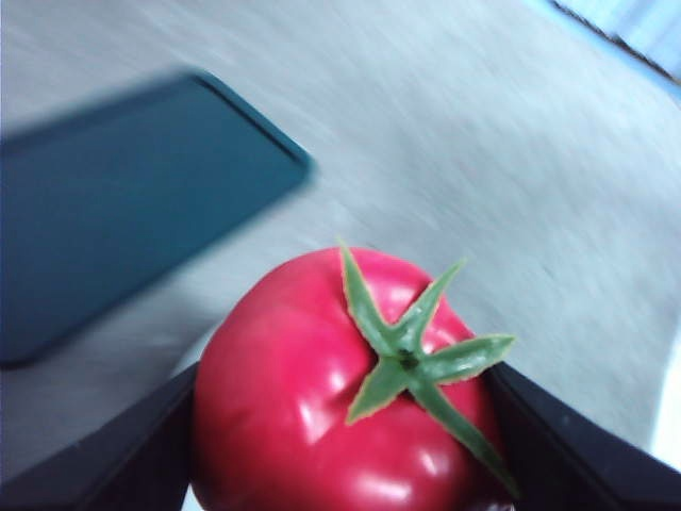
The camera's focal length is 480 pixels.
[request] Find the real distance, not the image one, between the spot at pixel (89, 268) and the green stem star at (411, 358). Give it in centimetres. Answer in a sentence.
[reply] In the real scene, the spot at pixel (89, 268) and the green stem star at (411, 358) are separated by 26.9 cm, point to point.
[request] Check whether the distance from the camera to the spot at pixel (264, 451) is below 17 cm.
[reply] Yes.
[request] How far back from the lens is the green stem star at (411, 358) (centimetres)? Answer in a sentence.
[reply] In camera coordinates, the green stem star at (411, 358) has a depth of 9.9 cm.
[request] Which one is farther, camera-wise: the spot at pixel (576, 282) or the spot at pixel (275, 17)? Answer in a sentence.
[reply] When the spot at pixel (576, 282) and the spot at pixel (275, 17) are compared by camera distance, the farther is the spot at pixel (275, 17).
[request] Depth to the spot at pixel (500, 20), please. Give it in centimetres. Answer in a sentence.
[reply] From the viewpoint of this photo, the spot at pixel (500, 20) is 71.8 cm away.
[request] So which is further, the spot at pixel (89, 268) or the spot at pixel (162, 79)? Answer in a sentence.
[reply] Between the spot at pixel (89, 268) and the spot at pixel (162, 79), the more distant from the lens is the spot at pixel (162, 79).
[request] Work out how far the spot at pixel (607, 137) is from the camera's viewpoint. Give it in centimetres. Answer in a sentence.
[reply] The spot at pixel (607, 137) appears at a camera distance of 60.8 cm.
